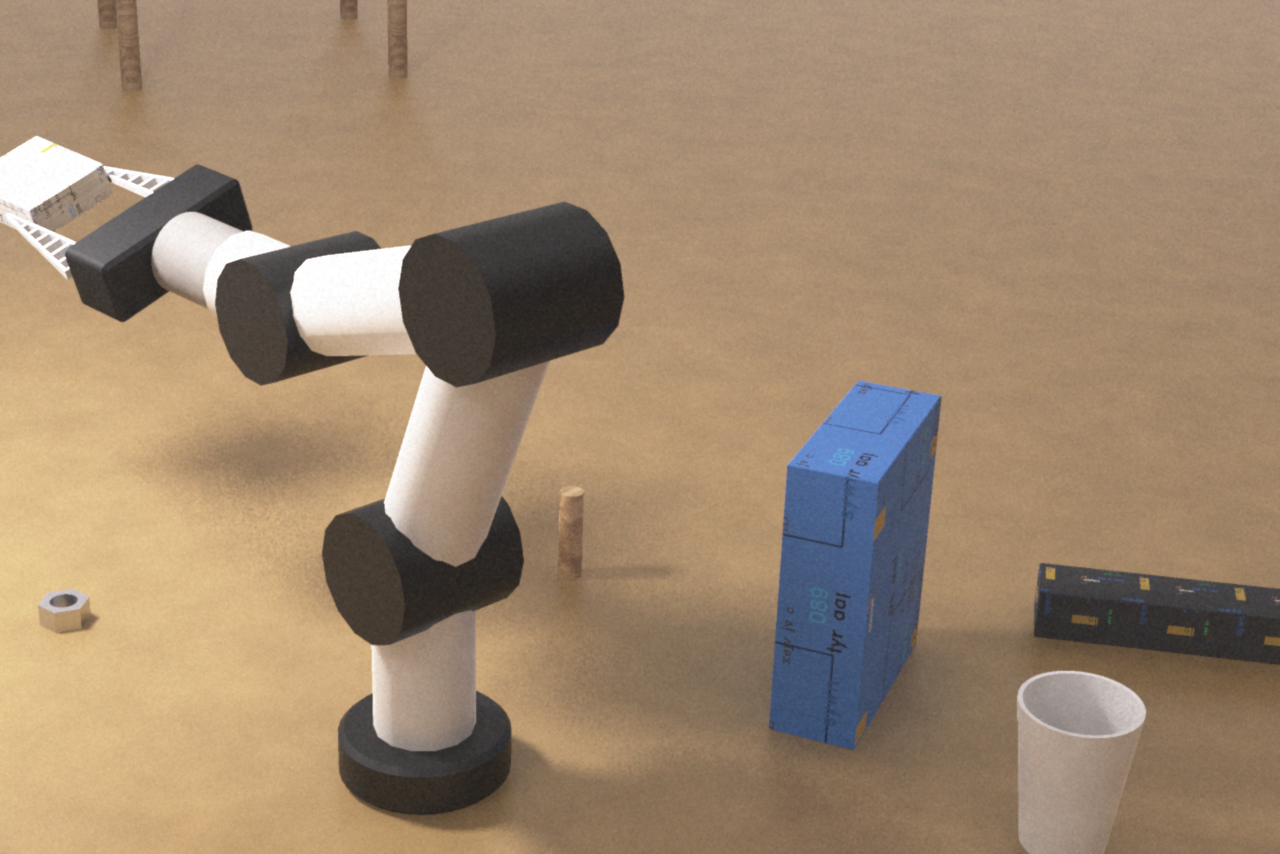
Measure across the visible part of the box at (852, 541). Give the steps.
Real span ~ 25.4 cm
Opposite edges: (832, 744), (869, 383)
Span in the image = sqrt((869 - 832)**2 + (744 - 383)**2) = 363 px
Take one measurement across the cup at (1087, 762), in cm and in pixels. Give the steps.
Real span ~ 6.8 cm
Opposite edges: (1018, 762), (1131, 762)
Span in the image = 1131 - 1018 = 113 px
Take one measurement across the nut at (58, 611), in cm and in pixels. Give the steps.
Real span ~ 3.6 cm
Opposite edges: (39, 614), (89, 607)
Span in the image = sqrt((89 - 39)**2 + (614 - 607)**2) = 50 px
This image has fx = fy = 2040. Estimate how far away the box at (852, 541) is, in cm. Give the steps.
Distance from the camera = focal length * real span / span in the image = 2040 * 25.4 / 363 = 142.7 cm
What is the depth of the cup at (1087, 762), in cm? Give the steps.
Distance from the camera = focal length * real span / span in the image = 2040 * 6.8 / 113 = 122.8 cm
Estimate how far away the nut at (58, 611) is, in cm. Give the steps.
Distance from the camera = focal length * real span / span in the image = 2040 * 3.6 / 50 = 146.9 cm
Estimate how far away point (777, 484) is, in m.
1.77
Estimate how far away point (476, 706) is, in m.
1.36
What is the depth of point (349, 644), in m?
1.50
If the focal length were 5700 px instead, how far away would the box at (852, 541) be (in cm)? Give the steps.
Distance from the camera = focal length * real span / span in the image = 5700 * 25.4 / 363 = 398.8 cm
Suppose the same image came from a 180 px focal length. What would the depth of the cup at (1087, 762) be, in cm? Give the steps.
Distance from the camera = focal length * real span / span in the image = 180 * 6.8 / 113 = 10.8 cm
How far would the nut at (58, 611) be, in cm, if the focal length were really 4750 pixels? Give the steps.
Distance from the camera = focal length * real span / span in the image = 4750 * 3.6 / 50 = 342.0 cm
